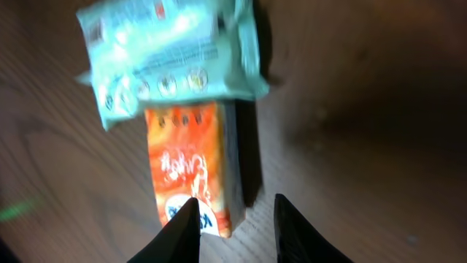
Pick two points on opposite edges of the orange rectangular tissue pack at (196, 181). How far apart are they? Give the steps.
Actual span: about 6.8 cm
Edges: (188, 105), (202, 232)
Apparent span = sqrt((202 - 188)^2 + (232 - 105)^2) = 128 px
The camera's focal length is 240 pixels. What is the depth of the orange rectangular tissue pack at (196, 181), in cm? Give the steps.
Distance = focal length * actual span / apparent span = 240 * 6.8 / 128 = 12.8 cm
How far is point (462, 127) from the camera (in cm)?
10.7
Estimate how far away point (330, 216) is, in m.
0.13
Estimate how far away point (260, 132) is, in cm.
14.2
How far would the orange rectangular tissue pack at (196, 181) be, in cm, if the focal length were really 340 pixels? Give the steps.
Distance = focal length * actual span / apparent span = 340 * 6.8 / 128 = 18.1 cm
